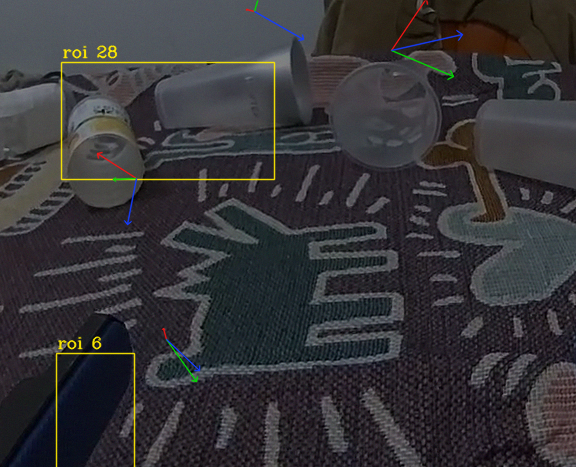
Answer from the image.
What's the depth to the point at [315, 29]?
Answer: 178.0 cm.
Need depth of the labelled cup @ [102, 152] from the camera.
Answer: It's roughly 40.3 cm from the lens.
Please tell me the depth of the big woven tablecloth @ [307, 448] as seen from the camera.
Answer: Its depth is about 22.2 cm.
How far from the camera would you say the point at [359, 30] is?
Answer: Depth: 109.0 cm.
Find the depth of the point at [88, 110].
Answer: Estimated at 45.0 cm.
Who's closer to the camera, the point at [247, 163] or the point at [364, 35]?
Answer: The point at [247, 163], I think.
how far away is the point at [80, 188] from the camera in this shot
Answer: The point at [80, 188] sits about 40.9 cm away.
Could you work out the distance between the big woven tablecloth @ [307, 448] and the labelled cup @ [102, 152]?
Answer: About 28.0 cm.
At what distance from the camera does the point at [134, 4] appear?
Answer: Approximately 179.4 cm.
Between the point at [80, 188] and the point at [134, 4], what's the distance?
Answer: It's about 163.5 cm.
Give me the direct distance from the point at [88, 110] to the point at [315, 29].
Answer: That's roughly 147.9 cm.
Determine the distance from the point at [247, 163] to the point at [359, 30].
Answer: Approximately 74.5 cm.
